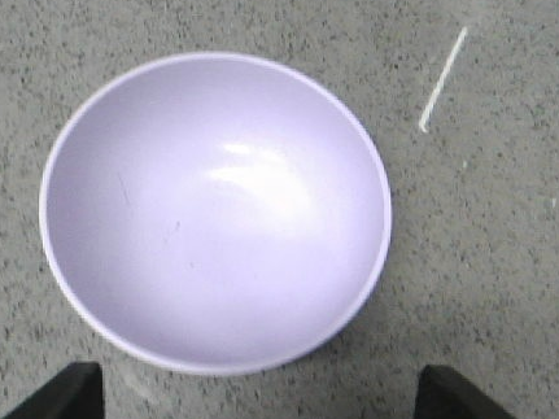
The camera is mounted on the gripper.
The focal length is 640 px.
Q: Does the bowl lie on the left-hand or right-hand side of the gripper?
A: Left, as far as I can tell.
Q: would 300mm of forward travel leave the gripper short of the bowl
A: no
